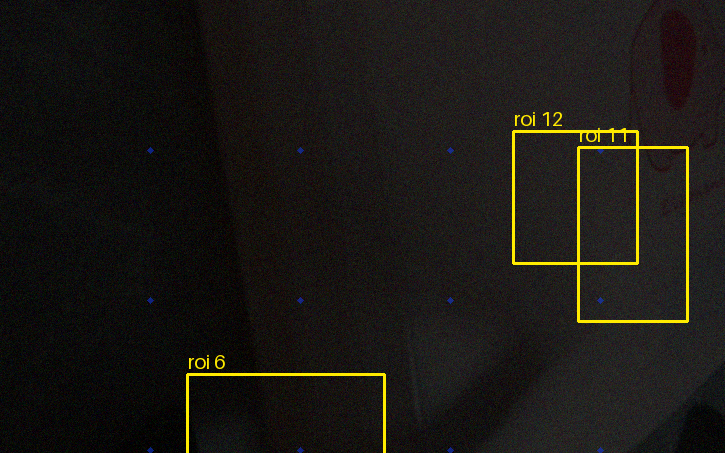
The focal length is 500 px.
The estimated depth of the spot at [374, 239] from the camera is nine centimetres.
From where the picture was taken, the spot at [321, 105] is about eight centimetres away.
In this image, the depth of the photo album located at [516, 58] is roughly ten centimetres.
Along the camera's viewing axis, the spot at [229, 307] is twelve centimetres out.
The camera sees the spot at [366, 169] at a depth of nine centimetres.
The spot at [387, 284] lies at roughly nine centimetres from the camera.
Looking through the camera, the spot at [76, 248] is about eleven centimetres away.
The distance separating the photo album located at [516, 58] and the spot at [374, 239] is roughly five centimetres.
